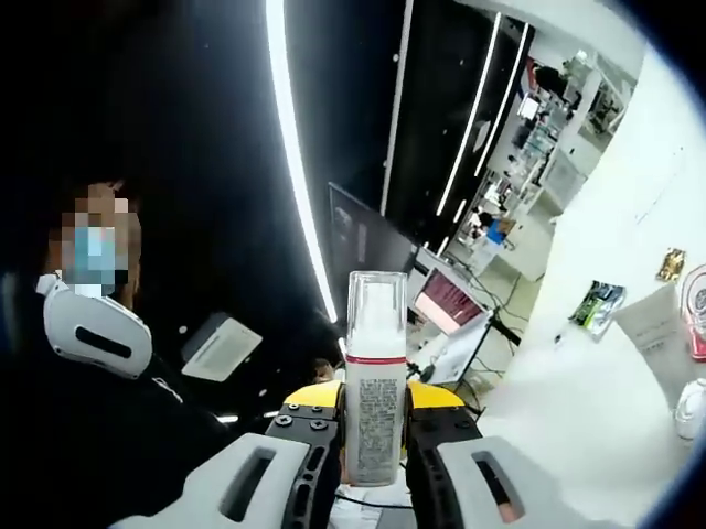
From where the picture was taken, point (x=264, y=227) is about 235 cm away.
The distance from the camera to point (x=366, y=391) is 10 cm.
A straight line from point (x=192, y=331) to point (x=232, y=187) would be 177 cm long.
When point (x=496, y=270) and point (x=232, y=187) are compared by camera distance, the farther is point (x=496, y=270).
Point (x=192, y=331) sits 217 cm from the camera.
Relative to the camera, point (x=516, y=249) sits at a depth of 252 cm.
Measured from the camera, point (x=406, y=160) is 360 cm away.
In the real scene, point (x=516, y=249) and point (x=264, y=227) are separated by 305 cm, point to point.
